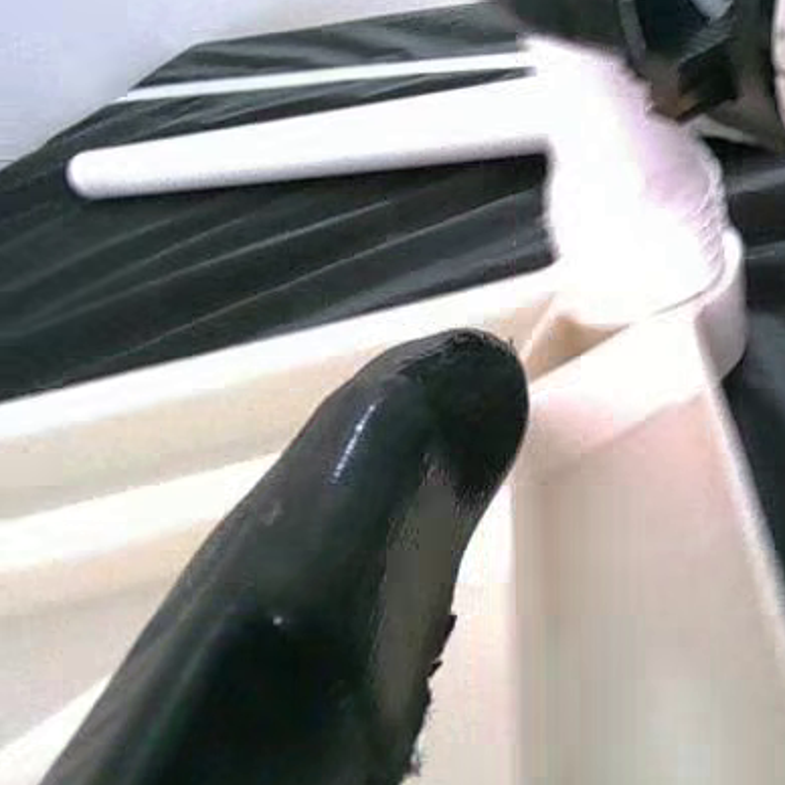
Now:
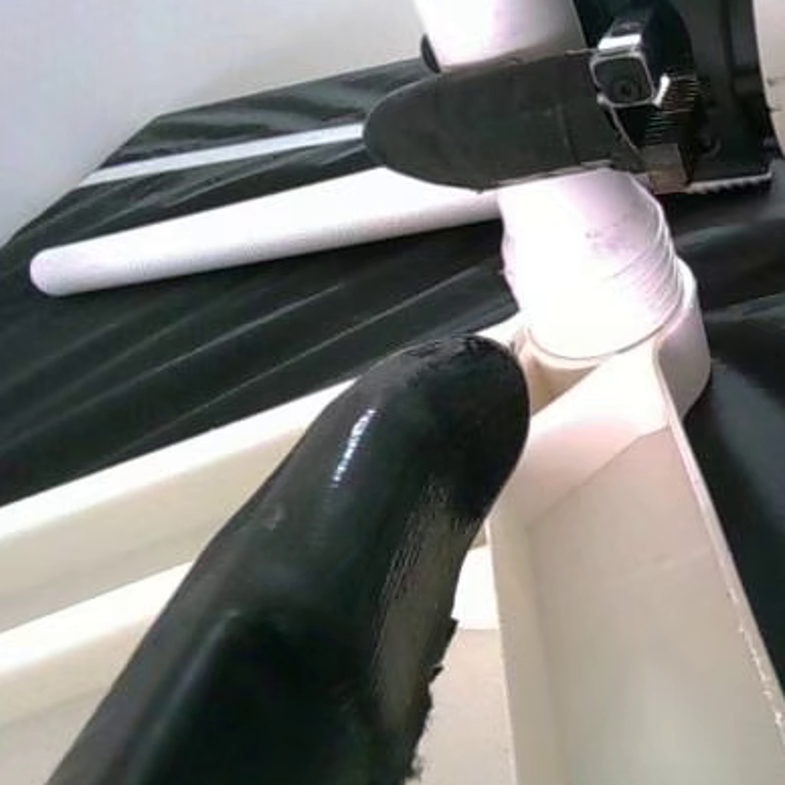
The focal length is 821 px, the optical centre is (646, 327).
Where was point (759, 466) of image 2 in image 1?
out of view
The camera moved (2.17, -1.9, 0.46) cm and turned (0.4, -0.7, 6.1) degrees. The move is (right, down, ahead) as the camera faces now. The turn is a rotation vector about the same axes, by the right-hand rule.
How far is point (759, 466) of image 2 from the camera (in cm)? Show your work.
In image 1: out of view, so can't triangulate
Depth by eye ≈ 26.5 cm
